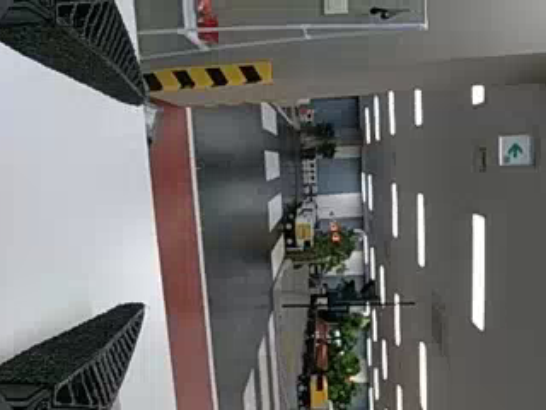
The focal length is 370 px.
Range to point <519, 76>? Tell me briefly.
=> Point <519, 76> appears at a camera distance of 2.27 m.
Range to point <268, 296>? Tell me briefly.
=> Point <268, 296> appears at a camera distance of 6.50 m.
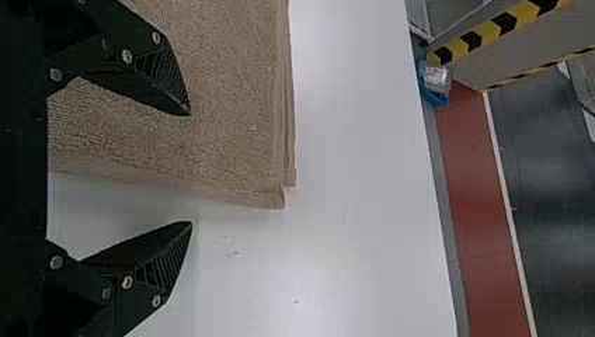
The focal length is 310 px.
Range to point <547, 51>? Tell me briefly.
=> Point <547, 51> appears at a camera distance of 2.01 m.
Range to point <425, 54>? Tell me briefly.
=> Point <425, 54> appears at a camera distance of 2.15 m.
